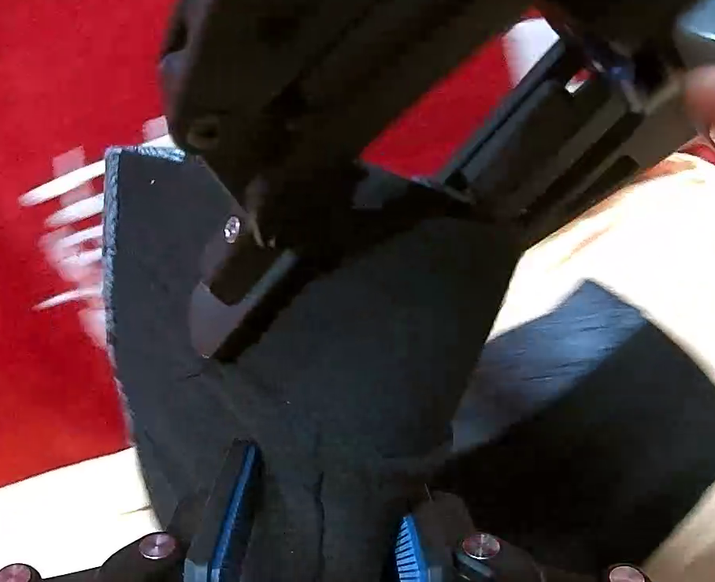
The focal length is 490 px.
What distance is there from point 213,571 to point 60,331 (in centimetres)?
32.3

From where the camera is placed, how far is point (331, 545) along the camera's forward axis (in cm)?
10.4

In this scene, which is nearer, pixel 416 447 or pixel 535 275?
pixel 416 447

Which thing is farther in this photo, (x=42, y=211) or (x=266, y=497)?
(x=42, y=211)

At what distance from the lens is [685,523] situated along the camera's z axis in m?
0.215

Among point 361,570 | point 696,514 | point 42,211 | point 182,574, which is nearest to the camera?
point 182,574

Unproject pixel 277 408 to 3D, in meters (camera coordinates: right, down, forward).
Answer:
(-0.019, 0.028, 0.113)

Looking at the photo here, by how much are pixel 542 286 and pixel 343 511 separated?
325 millimetres

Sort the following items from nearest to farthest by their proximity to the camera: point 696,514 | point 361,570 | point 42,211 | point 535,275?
point 361,570, point 696,514, point 42,211, point 535,275

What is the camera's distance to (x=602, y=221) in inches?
16.40

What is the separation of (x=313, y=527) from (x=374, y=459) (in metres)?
0.022

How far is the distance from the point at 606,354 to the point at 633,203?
0.200 m

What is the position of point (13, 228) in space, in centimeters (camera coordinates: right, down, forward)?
(-24.5, -5.0, 28.4)

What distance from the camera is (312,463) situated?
0.357 ft

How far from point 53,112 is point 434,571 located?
343mm

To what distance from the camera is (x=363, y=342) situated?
103 mm

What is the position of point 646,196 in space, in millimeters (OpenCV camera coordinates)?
(294, -99, 425)

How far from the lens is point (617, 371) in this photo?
297 mm

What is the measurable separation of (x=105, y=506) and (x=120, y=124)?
0.291 metres

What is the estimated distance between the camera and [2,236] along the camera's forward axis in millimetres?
282

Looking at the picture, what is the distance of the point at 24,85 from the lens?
0.836 ft

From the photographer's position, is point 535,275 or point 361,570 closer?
point 361,570

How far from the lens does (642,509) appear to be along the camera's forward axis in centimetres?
22.6
